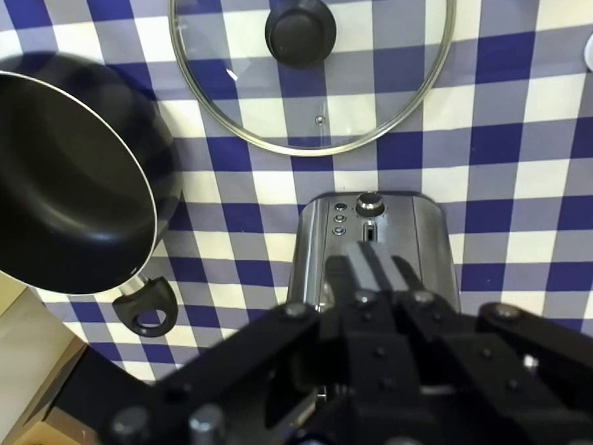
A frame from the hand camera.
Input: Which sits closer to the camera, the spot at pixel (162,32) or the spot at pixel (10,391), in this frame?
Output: The closer one is the spot at pixel (162,32).
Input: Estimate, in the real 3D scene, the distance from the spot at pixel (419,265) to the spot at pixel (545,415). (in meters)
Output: Somewhere around 0.326 m.
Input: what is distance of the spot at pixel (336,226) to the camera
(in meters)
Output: 0.464 m, roughly.
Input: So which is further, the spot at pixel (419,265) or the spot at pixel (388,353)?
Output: It's the spot at pixel (419,265).
